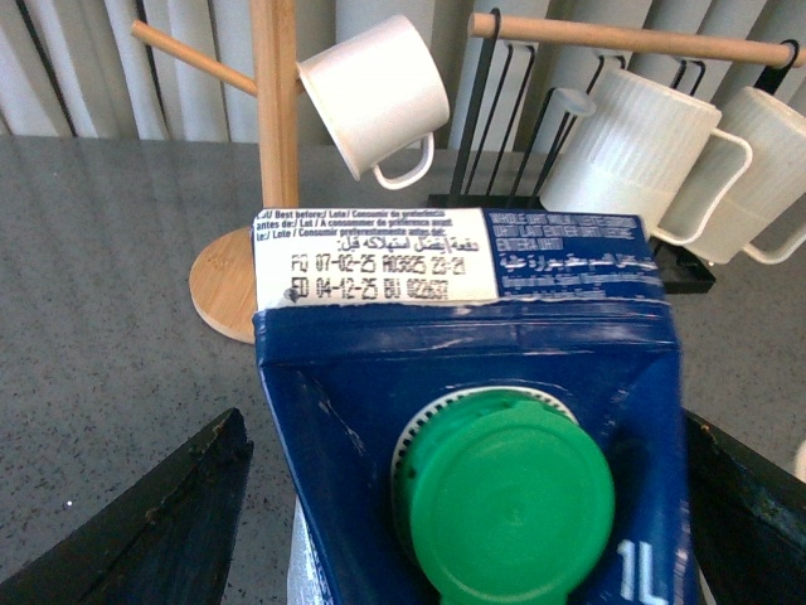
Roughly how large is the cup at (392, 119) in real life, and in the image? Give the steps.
True span ≈ 9.1 cm
Edges: (351, 39), (422, 176)
Span in pixels = √((422 − 351)² + (176 − 39)²) = 154 px
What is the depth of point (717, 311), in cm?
40.9
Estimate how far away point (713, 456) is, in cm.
8.2
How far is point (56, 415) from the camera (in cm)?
26.2
